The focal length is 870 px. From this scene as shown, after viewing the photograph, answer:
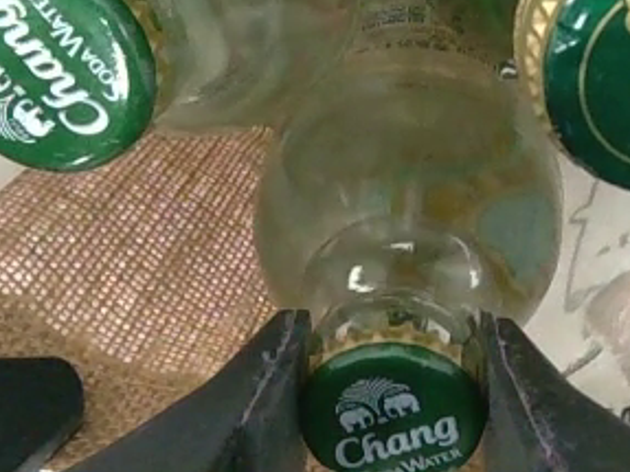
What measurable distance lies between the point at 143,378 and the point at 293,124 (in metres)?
0.06

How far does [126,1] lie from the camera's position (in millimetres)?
98

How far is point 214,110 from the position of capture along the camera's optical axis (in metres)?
0.14

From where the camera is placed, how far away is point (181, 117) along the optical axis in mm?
138

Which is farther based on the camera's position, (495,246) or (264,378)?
(495,246)

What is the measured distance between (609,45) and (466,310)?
0.07m

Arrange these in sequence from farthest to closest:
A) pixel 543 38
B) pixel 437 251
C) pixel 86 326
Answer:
pixel 86 326
pixel 437 251
pixel 543 38

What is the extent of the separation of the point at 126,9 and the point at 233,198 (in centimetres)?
8.9

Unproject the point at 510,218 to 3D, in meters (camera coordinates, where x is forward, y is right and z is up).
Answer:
(0.161, 0.037, 0.003)

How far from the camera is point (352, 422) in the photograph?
0.10m

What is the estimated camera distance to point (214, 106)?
0.14 metres

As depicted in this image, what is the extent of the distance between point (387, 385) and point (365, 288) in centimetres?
3.2

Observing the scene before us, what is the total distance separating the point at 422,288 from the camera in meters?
0.14

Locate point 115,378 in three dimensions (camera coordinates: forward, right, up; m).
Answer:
(0.164, -0.037, -0.026)

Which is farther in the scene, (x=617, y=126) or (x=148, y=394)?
(x=148, y=394)

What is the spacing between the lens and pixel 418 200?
151 millimetres

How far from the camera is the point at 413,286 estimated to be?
0.14 meters

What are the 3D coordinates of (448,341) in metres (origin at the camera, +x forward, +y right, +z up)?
(0.117, 0.018, -0.014)

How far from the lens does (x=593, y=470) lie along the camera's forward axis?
2.96 inches

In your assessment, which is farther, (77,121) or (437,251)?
(437,251)

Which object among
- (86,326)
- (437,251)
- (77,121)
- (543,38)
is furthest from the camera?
(86,326)

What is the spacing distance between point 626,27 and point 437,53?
10.2 cm

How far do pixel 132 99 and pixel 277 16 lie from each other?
39 millimetres
